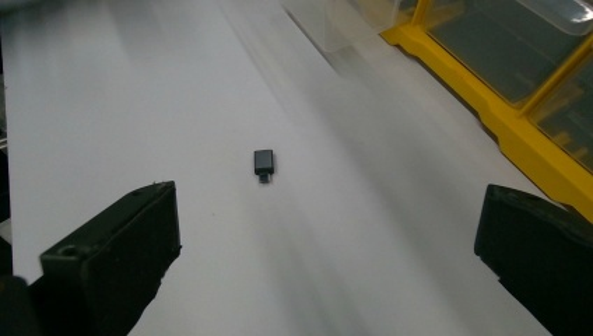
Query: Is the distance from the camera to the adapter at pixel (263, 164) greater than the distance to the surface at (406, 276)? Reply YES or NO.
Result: YES.
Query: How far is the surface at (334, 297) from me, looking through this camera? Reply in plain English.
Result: About 18.9 centimetres from the camera.
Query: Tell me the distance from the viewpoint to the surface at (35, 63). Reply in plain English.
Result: About 30.1 centimetres from the camera.
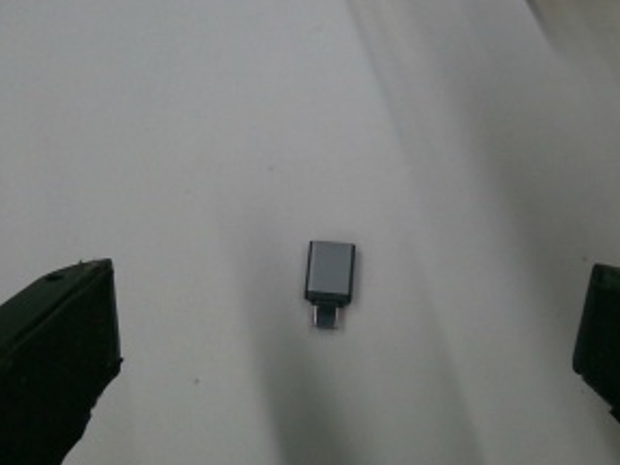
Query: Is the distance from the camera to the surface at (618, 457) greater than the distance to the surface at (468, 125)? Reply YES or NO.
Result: NO.
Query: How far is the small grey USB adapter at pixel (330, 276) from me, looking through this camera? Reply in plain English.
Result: About 14.4 centimetres from the camera.
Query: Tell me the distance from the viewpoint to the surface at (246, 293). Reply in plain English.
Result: About 15.0 centimetres from the camera.
